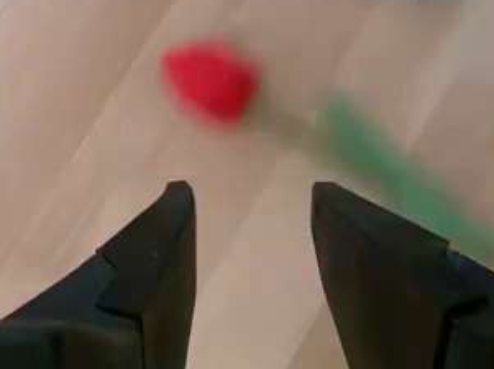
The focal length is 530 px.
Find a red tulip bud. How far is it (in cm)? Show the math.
Location: (209, 81)
Opposite edges: (187, 108), (231, 46)
Size in the image = √((231 − 187)² + (108 − 46)²) = 76 px
Real size ≈ 3.8 cm
Distance = focal length × real size ÷ size in the image = 530 × 3.8 ÷ 76 = 26.5 cm
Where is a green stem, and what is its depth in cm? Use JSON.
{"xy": [394, 173], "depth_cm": 22.7}
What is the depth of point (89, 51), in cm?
29.1
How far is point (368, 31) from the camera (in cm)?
24.9
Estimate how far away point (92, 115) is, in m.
0.28
